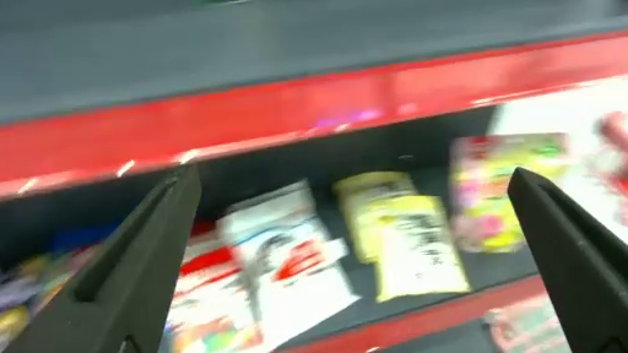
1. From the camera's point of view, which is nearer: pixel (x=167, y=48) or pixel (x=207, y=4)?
pixel (x=167, y=48)
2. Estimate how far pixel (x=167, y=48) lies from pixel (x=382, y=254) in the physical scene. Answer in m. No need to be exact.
0.44 m
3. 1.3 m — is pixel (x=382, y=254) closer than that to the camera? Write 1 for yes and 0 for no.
1
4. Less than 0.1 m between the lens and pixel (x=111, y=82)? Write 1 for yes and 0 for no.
0
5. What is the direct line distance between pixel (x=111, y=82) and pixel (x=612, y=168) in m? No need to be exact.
0.70 m
